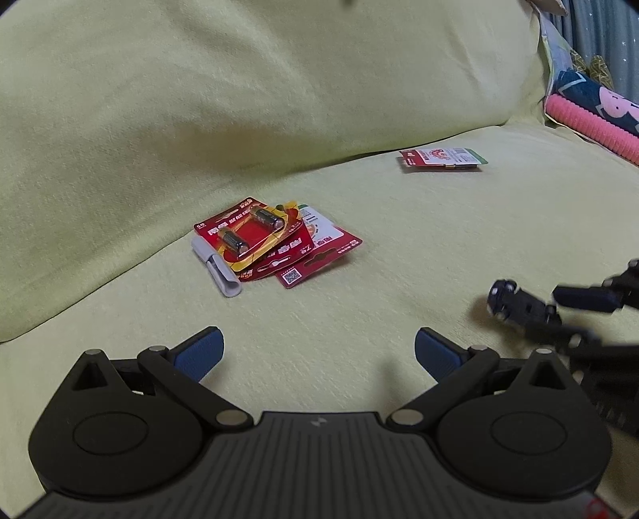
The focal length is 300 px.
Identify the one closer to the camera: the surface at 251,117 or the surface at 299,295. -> The closer one is the surface at 299,295.
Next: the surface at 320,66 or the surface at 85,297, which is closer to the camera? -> That would be the surface at 85,297.
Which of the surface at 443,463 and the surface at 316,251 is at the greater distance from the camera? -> The surface at 316,251, it's more distant.
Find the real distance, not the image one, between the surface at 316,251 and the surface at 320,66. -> That's roughly 24.9 centimetres.
